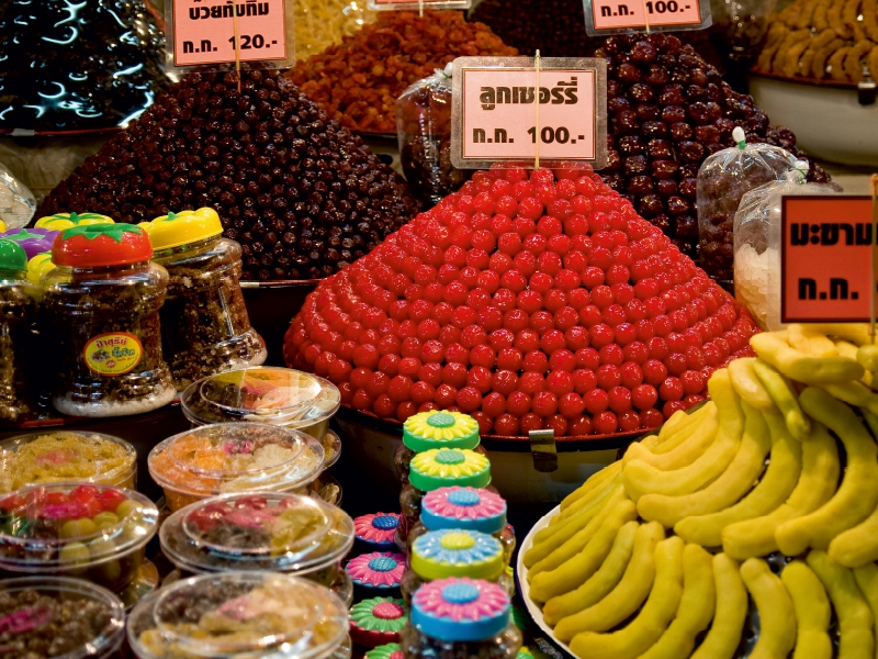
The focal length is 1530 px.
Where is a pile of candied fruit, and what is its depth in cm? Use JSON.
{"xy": [525, 313], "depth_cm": 129.1}
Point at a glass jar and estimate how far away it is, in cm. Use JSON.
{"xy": [107, 323], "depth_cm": 119.5}
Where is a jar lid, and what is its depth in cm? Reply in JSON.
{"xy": [256, 534], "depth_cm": 101.1}
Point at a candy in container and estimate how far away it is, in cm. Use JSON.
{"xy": [233, 460], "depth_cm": 111.1}
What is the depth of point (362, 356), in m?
1.32
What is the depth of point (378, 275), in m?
1.38
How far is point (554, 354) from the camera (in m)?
1.27
